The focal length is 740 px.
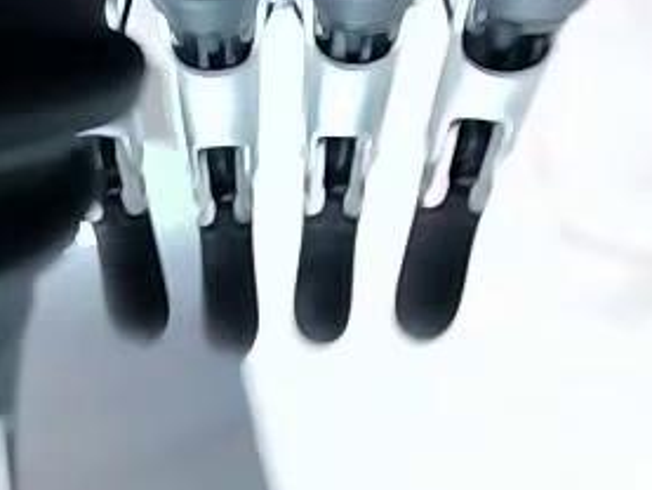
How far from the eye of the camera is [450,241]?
167mm

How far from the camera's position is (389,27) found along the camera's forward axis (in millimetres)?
125

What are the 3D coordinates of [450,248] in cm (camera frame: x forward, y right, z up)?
(16.8, 2.7, -0.1)

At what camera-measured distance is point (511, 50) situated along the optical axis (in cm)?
12.8

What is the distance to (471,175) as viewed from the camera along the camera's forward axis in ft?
0.513

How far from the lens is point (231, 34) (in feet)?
0.415

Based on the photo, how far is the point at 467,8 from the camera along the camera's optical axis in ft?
0.382

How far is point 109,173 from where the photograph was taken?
0.494 ft

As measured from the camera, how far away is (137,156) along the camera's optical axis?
149 millimetres

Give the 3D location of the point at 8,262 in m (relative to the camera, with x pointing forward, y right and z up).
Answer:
(0.068, -0.030, -0.002)

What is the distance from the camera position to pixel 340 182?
16.0 cm
